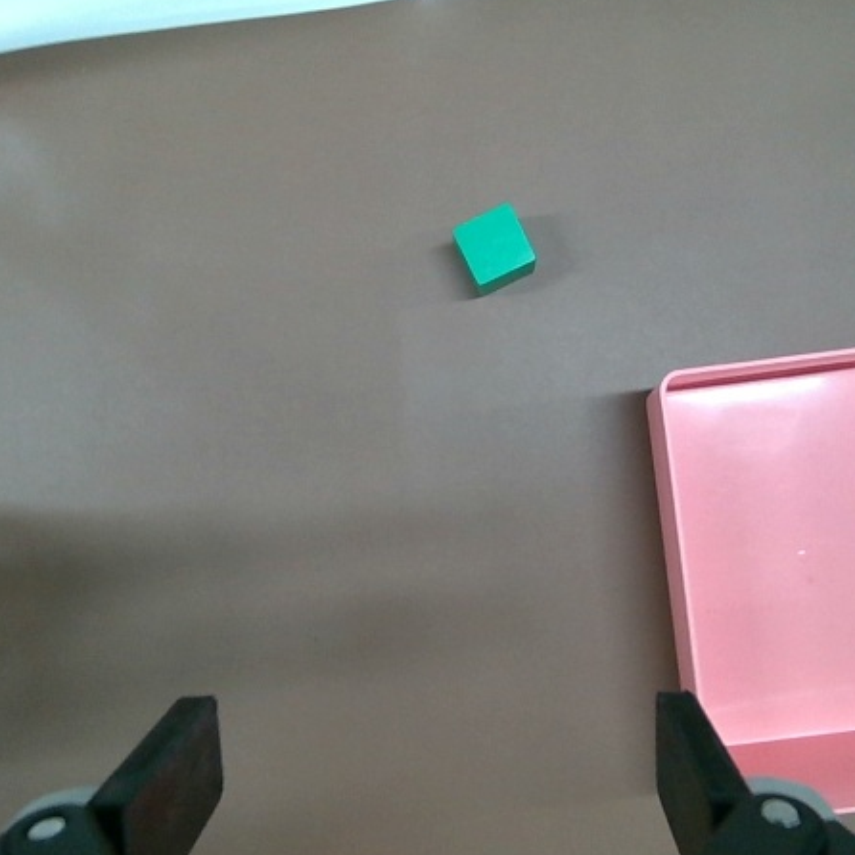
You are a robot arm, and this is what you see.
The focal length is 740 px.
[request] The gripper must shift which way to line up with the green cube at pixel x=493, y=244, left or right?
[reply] right
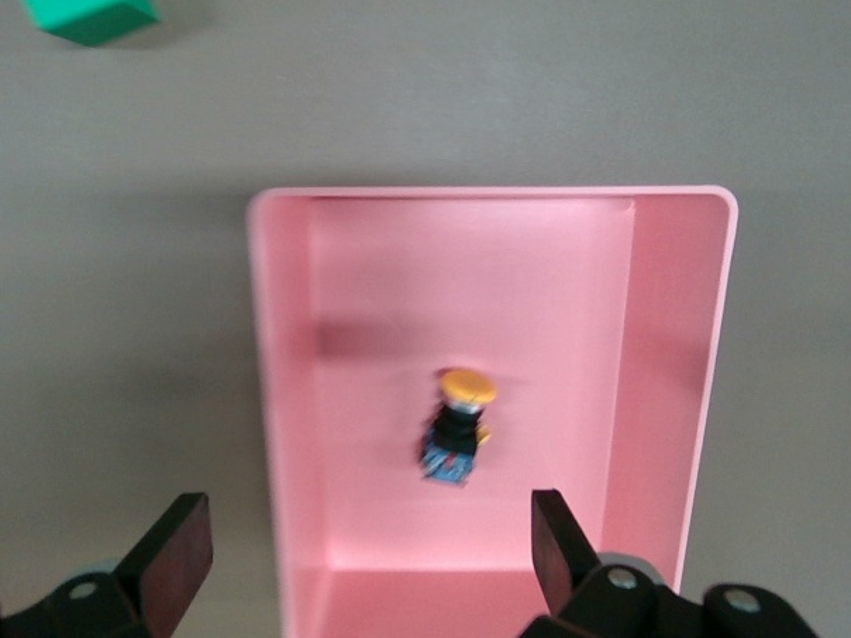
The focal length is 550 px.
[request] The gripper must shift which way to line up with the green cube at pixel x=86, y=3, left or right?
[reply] left
